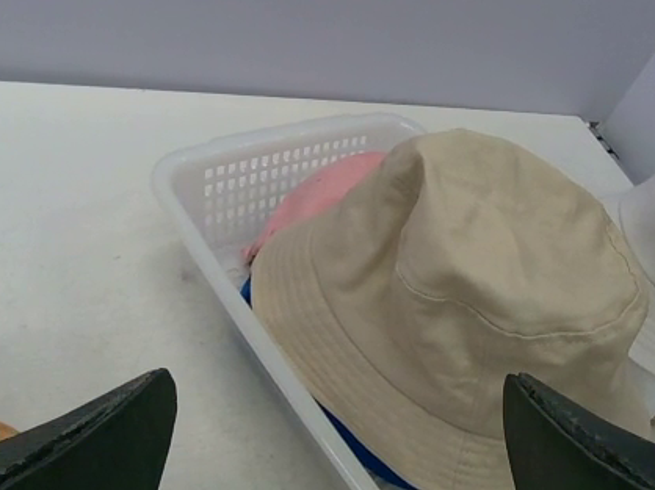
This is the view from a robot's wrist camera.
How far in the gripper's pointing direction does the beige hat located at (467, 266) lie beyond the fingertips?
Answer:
Roughly 11.8 centimetres.
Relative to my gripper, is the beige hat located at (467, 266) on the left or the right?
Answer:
Pretty sure it's right.
